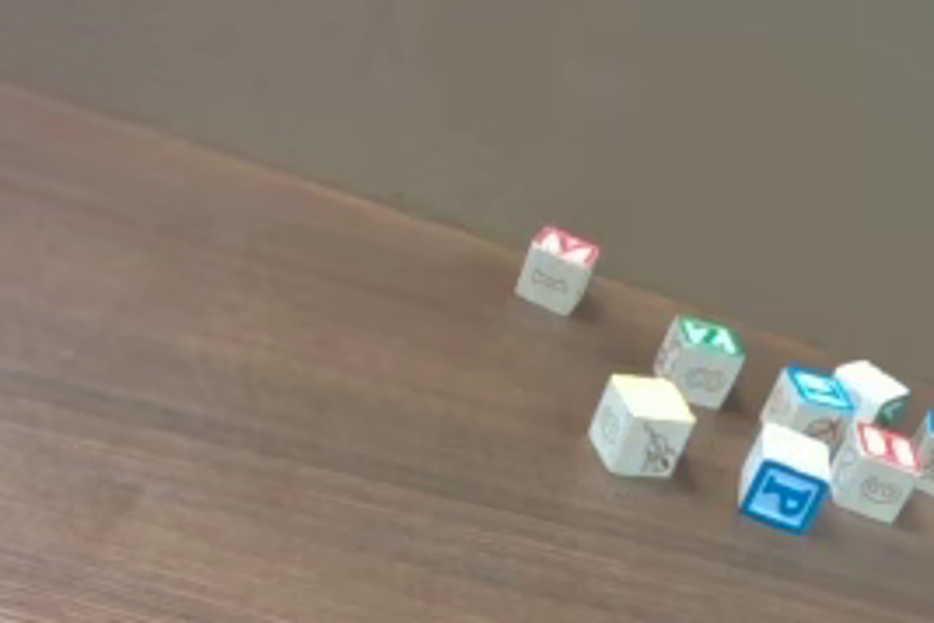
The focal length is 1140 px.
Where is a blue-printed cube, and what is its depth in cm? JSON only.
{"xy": [785, 470], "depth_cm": 46.9}
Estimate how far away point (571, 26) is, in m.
0.570
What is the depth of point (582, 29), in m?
0.571
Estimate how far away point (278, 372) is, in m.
0.437
